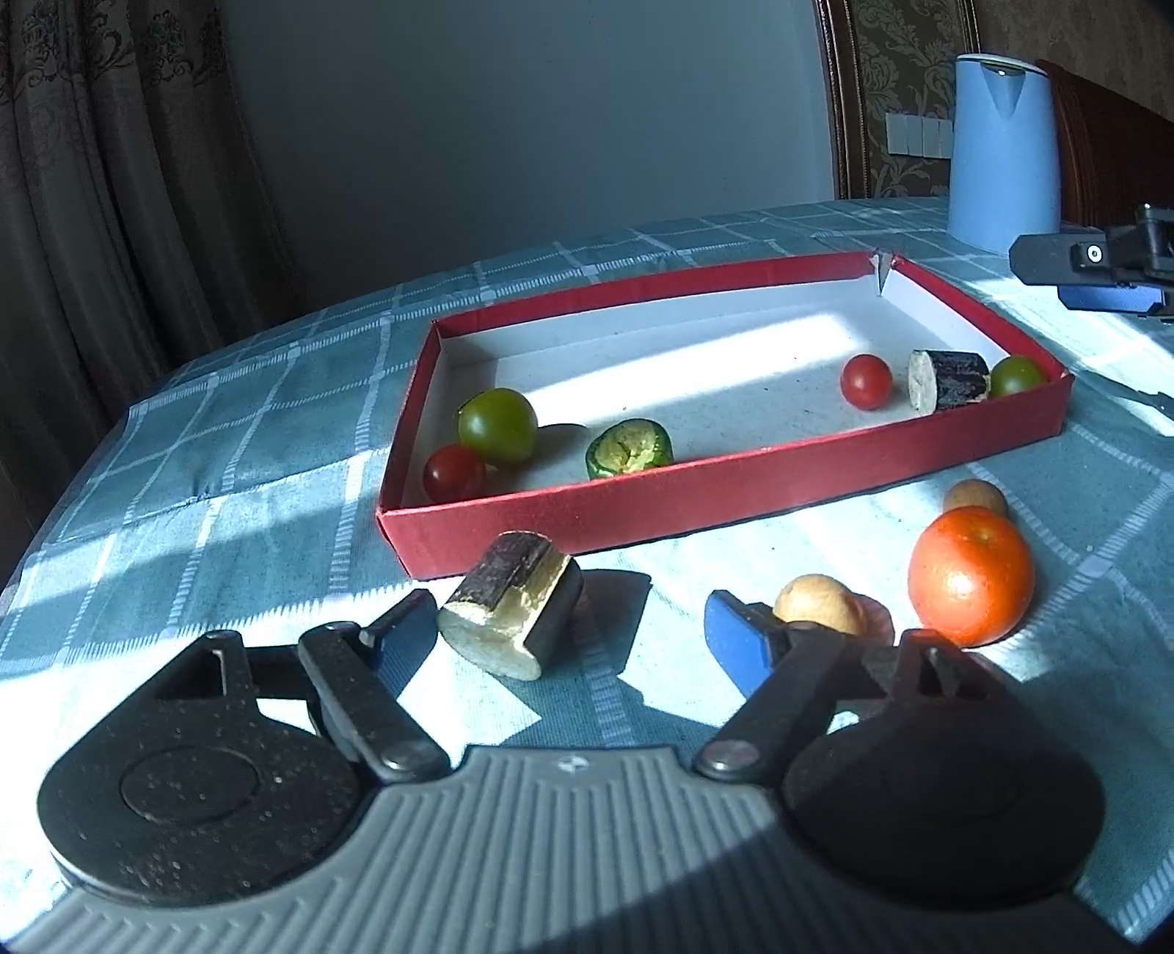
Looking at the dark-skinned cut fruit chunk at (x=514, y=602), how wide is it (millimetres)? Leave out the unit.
32
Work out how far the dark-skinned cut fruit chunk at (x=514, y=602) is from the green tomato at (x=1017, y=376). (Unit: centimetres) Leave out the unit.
24.3
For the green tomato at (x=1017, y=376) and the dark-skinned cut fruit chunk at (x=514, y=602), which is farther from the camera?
green tomato
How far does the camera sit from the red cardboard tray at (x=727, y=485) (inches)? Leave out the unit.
7.1
